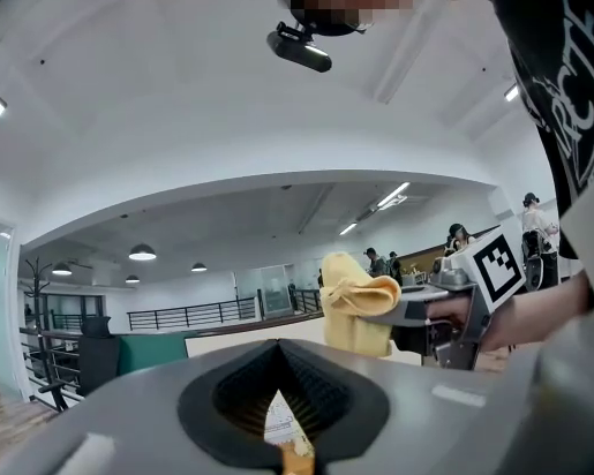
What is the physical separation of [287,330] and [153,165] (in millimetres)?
1903

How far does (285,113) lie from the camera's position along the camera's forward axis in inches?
70.16

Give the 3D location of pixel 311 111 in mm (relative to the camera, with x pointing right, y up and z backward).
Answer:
(195, 1495, -1862)

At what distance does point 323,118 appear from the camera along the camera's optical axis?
6.178 ft

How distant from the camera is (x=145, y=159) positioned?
133.9 cm

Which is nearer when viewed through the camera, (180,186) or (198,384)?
(198,384)

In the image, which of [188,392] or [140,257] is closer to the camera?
[188,392]

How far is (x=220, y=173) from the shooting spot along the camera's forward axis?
58.13 inches

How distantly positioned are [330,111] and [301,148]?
73.2 cm

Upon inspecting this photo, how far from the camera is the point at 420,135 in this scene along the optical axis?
89.24 inches

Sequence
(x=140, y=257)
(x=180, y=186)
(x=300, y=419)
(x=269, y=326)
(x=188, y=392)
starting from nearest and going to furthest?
(x=188, y=392) → (x=300, y=419) → (x=269, y=326) → (x=180, y=186) → (x=140, y=257)

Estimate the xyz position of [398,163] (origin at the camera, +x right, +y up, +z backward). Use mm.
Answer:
(1316, 984, -2066)

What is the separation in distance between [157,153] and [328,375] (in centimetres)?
213.5

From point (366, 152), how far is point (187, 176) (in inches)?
76.62

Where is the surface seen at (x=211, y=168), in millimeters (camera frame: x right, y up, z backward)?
(-773, 651, -1467)

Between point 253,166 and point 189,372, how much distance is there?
172.7 cm

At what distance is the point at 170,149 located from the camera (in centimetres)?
142.2

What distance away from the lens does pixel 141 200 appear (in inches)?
49.57

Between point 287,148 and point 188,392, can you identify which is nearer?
point 188,392

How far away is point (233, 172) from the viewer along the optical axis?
151.2cm

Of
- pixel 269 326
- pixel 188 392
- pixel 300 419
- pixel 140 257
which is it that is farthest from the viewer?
pixel 140 257

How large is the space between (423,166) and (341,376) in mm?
3004

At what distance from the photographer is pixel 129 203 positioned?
47.97 inches
